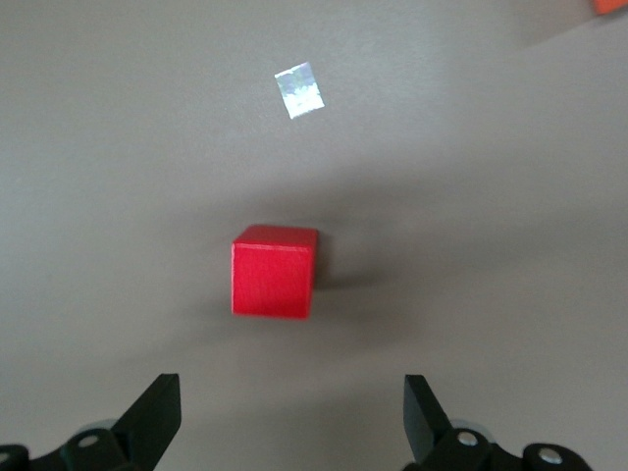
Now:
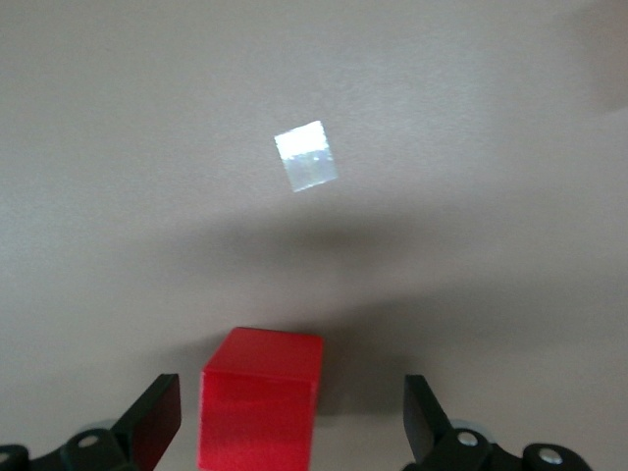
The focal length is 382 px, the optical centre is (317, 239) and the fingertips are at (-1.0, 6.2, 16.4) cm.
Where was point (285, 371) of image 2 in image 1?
[290, 245]
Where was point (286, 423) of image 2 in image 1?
[292, 279]
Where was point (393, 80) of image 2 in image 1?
[364, 28]
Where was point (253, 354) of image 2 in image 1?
[266, 237]
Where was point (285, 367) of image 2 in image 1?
[290, 243]
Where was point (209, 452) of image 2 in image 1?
[239, 300]
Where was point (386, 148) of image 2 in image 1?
[359, 81]
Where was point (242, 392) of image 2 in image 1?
[261, 258]
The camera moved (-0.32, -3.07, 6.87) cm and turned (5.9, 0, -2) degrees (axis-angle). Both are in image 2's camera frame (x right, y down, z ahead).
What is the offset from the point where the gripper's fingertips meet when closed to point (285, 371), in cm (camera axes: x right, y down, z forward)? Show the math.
Match in image 1: (290, 245)
Lens distortion: small
With the camera's turn undone = (290, 245) rotated by (-5.9, 0, 2) degrees = (289, 284)
Shift in y = 284 - 371 = -87 px
Pixels from centre = 284 - 239 = 45 px
Depth = (focal length · move down - pixels from centre · move ahead) / shift = (382 · (-3.07) - 45 · 6.87) / (-87) = (-1172.74 - 309.15) / (-87) = -1481.89 / (-87) = 17.0 cm
Right of the camera = (x - centre x) · depth / focal length = (285 - 317) · 17.0 / 382 = -1.4 cm
Down from the camera = (y - centre y) · depth / focal length = (371 - 239) · 17.0 / 382 = 5.9 cm
From the fingertips = (right, down, depth) - fingertips = (-1.4, 5.9, 17.0) - (-1.0, 6.2, 16.4) = (-0.4, -0.3, 0.6) cm
Between the fingers? maybe
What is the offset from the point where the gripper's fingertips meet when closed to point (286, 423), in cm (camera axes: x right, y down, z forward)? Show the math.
Match in image 1: (292, 279)
Lens distortion: small
With the camera's turn undone = (292, 279) rotated by (-5.9, 0, 2) degrees = (289, 318)
Shift in y = 318 - 423 = -105 px
Pixels from centre = 318 - 239 = 79 px
Depth = (focal length · move down - pixels from centre · move ahead) / shift = (382 · (-3.07) - 79 · 6.87) / (-105) = (-1172.74 - 542.73) / (-105) = -1715.47 / (-105) = 16.3 cm
Right of the camera = (x - centre x) · depth / focal length = (286 - 317) · 16.3 / 382 = -1.3 cm
Down from the camera = (y - centre y) · depth / focal length = (423 - 239) · 16.3 / 382 = 7.9 cm
From the fingertips = (right, down, depth) - fingertips = (-1.3, 7.9, 16.3) - (-1.0, 6.2, 16.4) = (-0.3, 1.7, -0.1) cm
Between the fingers? maybe
